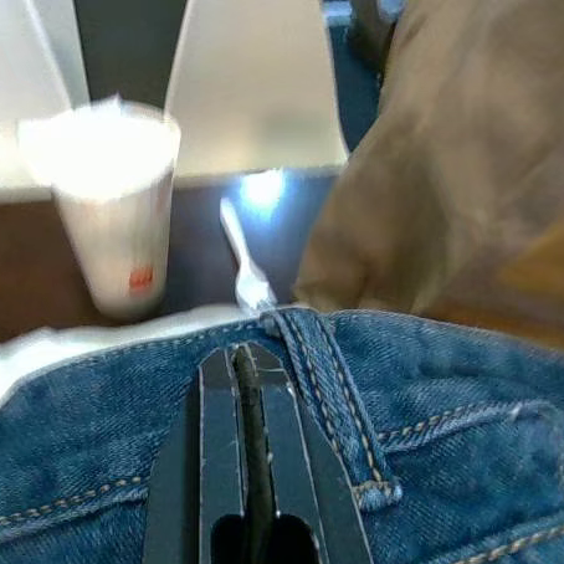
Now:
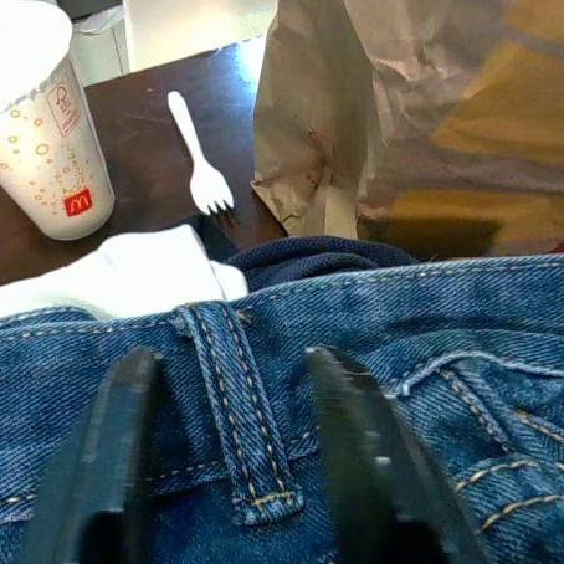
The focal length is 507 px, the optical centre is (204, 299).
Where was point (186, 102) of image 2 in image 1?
[235, 209]
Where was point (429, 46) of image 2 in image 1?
[507, 207]
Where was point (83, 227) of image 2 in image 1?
[138, 298]
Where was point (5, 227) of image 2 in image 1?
[61, 288]
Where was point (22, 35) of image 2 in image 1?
[143, 134]
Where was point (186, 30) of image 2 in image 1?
[216, 147]
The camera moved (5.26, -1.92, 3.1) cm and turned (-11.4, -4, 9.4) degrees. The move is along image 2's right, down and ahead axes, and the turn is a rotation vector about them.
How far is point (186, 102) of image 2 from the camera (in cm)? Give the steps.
In image 1: (235, 209)
Lens distortion: small
Corrected for the turn = (235, 209) rotated by (11.4, 4, -9.4) degrees = (249, 92)
Parallax in x = 249 − 186 = 63 px
Pixels from centre = 249 − 204 = 45 px
Depth = (focal length × move right − pixels from centre × move ahead) / parallax = (507 × 5.26 − 45 × 3.1) / 63 = (2666.82 − 139.5) / 63 = 2527.32 / 63 = 40.1 cm
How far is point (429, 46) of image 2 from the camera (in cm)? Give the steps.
In image 1: (507, 207)
Lens distortion: small
Corrected for the turn = (507, 207) rotated by (11.4, 4, -9.4) degrees = (551, 32)
Parallax in x = 551 − 429 = 122 px
Pixels from centre = 551 − 204 = 347 px
Depth = (focal length × move right − pixels from centre × move ahead) / parallax = (507 × 5.26 − 347 × 3.1) / 122 = (2666.82 − 1075.7) / 122 = 1591.12 / 122 = 13.0 cm
